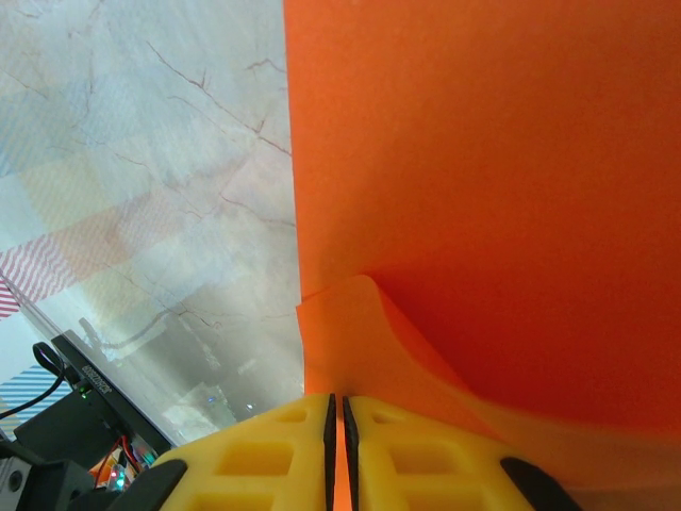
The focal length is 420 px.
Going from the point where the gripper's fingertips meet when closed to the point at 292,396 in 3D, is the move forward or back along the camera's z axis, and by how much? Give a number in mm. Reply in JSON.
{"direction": "forward", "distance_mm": 20}

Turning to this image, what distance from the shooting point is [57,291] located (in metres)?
0.29

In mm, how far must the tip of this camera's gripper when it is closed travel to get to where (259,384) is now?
40

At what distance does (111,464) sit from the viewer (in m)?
0.37

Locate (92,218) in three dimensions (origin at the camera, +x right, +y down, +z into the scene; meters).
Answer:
(-0.091, -0.014, 0.155)

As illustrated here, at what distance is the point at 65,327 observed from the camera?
0.35 meters

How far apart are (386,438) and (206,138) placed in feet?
0.21

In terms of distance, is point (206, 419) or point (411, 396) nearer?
point (411, 396)

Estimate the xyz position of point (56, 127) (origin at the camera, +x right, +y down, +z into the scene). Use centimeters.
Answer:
(-8.9, -4.2, 13.3)

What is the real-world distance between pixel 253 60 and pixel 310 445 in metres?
0.06

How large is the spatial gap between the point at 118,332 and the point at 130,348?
0.01 metres

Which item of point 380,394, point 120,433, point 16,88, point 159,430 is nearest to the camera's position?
point 380,394

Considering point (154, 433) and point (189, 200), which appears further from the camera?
point (154, 433)

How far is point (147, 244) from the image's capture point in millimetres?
129

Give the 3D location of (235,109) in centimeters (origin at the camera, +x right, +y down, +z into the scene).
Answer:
(-1.7, -2.5, 7.1)

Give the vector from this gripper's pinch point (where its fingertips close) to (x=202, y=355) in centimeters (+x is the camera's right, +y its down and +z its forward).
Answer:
(-4.8, -0.1, 5.3)

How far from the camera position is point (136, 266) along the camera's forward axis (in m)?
0.15

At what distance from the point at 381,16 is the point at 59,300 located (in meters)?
0.34

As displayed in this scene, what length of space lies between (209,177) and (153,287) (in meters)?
0.07

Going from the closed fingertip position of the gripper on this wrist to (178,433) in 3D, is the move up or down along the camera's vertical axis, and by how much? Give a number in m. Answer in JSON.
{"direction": "down", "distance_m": 0.072}

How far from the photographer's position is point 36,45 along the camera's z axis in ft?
0.37

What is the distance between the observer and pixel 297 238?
0.252 feet

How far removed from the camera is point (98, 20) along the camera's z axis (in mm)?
86

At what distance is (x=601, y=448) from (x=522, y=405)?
0.035 feet

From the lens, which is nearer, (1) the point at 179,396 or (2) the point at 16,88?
(2) the point at 16,88

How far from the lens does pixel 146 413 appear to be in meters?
0.30

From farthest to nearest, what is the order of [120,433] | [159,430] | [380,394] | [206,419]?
[120,433]
[159,430]
[206,419]
[380,394]
